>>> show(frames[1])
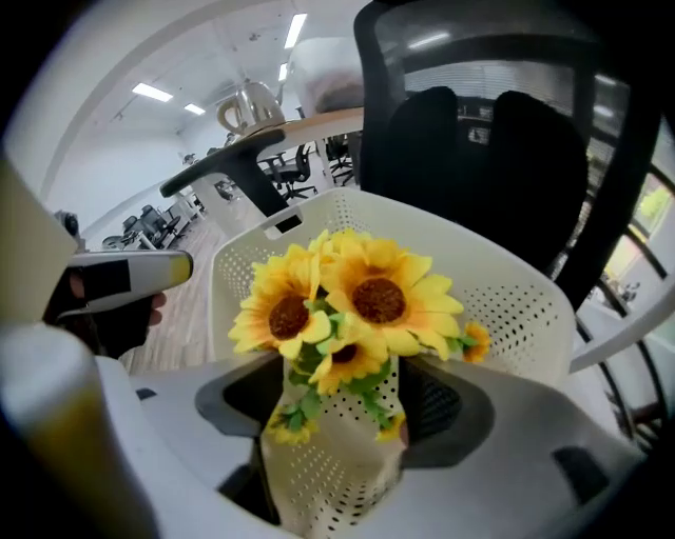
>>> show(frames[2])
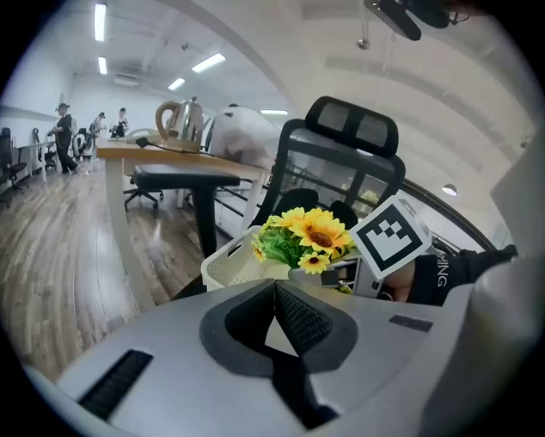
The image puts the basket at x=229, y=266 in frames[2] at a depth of 29.7 cm.
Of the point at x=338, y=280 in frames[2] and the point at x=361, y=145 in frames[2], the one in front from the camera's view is the point at x=338, y=280 in frames[2].
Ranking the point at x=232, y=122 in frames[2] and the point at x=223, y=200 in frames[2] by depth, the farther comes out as the point at x=223, y=200 in frames[2].
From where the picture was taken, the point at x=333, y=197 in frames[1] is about 28.4 cm away.
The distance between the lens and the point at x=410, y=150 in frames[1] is 22.2 cm.
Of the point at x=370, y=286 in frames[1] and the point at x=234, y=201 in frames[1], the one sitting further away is the point at x=234, y=201 in frames[1].
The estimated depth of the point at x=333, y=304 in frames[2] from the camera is 6.1 cm.
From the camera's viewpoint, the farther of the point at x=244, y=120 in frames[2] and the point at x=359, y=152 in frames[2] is the point at x=244, y=120 in frames[2].
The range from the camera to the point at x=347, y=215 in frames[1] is 29.8 cm.
